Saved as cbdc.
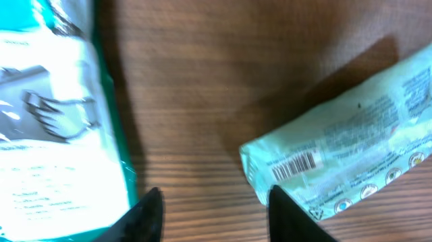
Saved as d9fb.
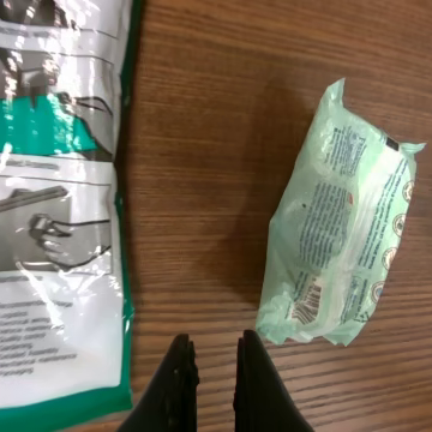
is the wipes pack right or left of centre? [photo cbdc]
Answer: Left.
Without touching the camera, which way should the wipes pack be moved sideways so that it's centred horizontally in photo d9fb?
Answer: Left.
